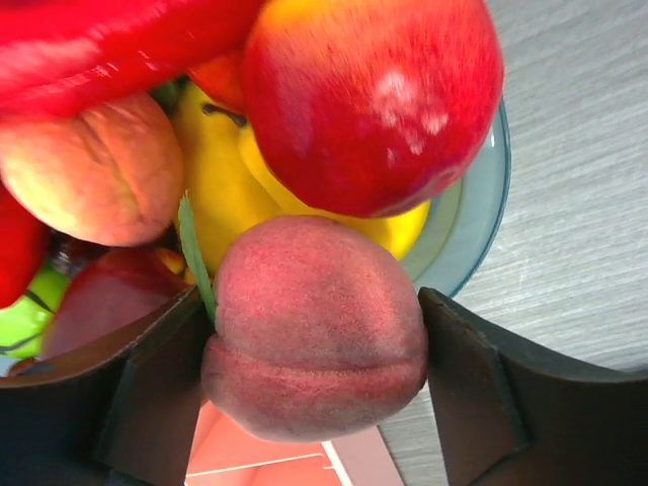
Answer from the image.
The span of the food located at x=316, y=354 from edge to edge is 6.0 centimeters.
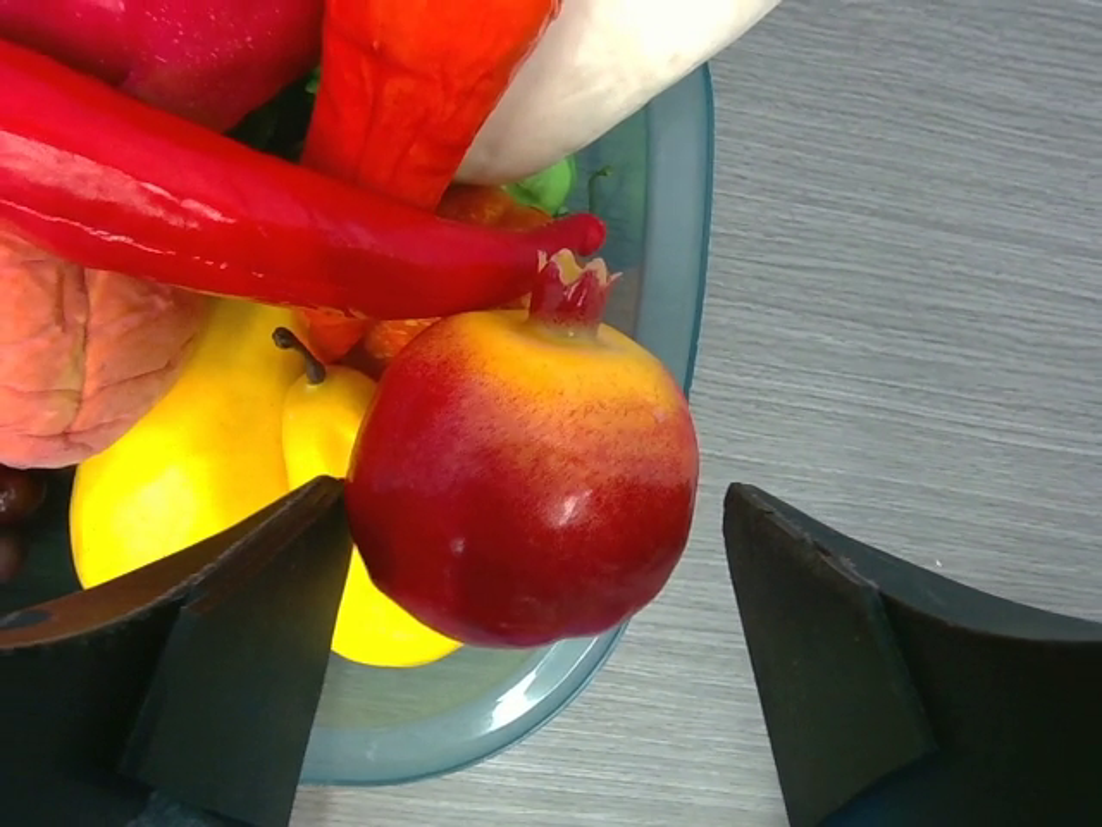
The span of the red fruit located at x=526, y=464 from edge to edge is 7.1 centimeters.
